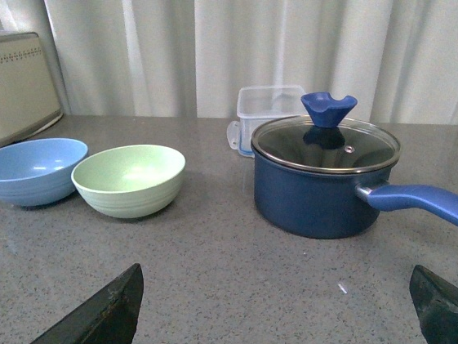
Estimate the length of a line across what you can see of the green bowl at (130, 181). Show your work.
True size ≈ 12.4 cm
Edge pixels: (73, 181), (182, 181)
Apparent size = 182 - 73 = 109 px
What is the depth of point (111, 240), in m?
0.357
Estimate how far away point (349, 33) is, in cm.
63.6
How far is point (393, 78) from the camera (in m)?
0.686
